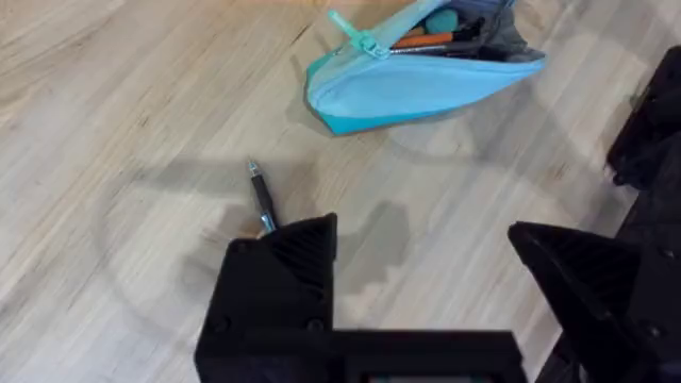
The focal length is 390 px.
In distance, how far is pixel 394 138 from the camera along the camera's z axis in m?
0.421

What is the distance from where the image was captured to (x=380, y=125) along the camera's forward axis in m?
0.404

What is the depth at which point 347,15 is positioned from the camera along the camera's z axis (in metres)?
0.414

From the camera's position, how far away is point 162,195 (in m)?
0.360

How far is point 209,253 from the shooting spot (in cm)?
36.8

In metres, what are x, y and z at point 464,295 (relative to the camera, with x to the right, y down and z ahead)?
(0.142, 0.112, 0.434)

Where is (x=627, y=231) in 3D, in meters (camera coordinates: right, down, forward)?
(0.370, 0.046, 0.494)

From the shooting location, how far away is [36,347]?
1.081ft

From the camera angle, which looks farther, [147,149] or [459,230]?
[459,230]

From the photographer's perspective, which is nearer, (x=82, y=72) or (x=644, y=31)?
(x=82, y=72)

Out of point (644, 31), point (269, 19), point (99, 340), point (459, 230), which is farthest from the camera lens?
point (644, 31)

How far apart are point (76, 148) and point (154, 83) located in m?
0.090

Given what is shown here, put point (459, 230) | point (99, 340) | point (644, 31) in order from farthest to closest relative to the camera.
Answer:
point (644, 31), point (459, 230), point (99, 340)

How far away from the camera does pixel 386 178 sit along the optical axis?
0.417m

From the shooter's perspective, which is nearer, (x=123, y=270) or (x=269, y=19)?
(x=123, y=270)

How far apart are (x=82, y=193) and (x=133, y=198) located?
4.2 centimetres

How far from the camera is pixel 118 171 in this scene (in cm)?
35.1

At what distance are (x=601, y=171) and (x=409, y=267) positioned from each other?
289 mm

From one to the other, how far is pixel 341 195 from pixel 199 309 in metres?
0.175

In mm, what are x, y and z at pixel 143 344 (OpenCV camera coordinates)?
(-176, 134, 350)

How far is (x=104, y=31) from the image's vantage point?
0.354 meters

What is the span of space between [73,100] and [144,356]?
238 millimetres

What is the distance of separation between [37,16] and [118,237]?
0.679 ft
